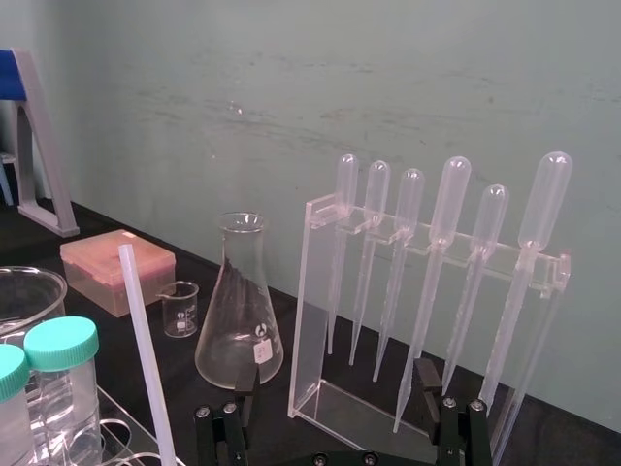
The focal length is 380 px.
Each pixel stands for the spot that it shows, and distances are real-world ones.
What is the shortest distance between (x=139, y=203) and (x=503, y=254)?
1.122 metres

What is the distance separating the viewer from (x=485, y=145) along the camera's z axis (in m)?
0.565

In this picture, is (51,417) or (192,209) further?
(192,209)

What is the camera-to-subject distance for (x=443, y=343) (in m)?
0.665

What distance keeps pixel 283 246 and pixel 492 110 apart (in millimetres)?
486

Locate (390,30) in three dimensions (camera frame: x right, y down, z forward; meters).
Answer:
(0.120, -0.329, 0.599)

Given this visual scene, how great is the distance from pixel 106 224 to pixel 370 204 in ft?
1.932

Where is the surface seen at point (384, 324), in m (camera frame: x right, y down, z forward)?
(0.049, 0.060, 0.268)

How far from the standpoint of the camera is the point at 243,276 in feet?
1.065

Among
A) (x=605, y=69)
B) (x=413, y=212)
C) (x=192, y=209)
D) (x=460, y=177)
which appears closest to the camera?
(x=460, y=177)

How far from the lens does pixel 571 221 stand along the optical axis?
52.8 cm

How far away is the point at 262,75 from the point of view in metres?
0.760

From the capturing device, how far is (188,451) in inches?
11.29

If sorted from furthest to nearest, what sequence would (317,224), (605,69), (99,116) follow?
(99,116), (605,69), (317,224)

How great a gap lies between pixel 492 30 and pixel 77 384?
61.3 centimetres

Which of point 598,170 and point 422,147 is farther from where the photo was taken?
point 422,147

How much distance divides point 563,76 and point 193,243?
877 millimetres

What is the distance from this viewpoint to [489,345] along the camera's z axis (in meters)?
0.606

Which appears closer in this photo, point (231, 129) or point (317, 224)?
point (317, 224)

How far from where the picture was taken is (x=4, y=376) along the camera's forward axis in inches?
6.99

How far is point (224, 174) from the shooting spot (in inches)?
35.28

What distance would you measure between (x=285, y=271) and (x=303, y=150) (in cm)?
27.5

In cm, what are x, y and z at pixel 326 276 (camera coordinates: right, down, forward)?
(0.9, 2.9, 29.9)
